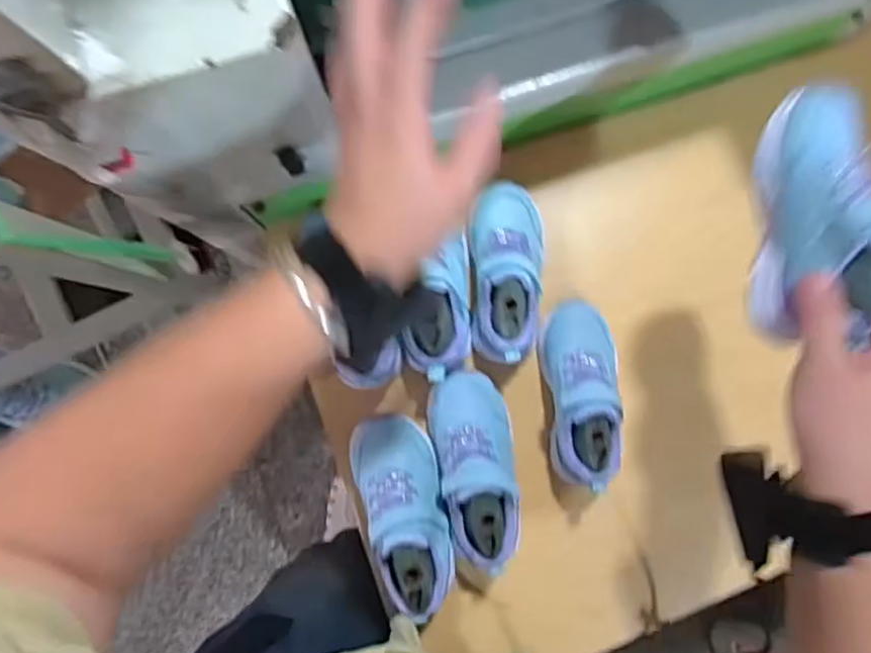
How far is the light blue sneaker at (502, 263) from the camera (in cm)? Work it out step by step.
Edge pixels: (505, 181), (505, 365)
True size across the line of sight ≈ 16.7 cm
Size in the image = 365 − 181 = 184 px
Focal length ≈ 640 px
Depth = focal length × true size / size in the image = 640 × 16.7 / 184 = 58.1 cm
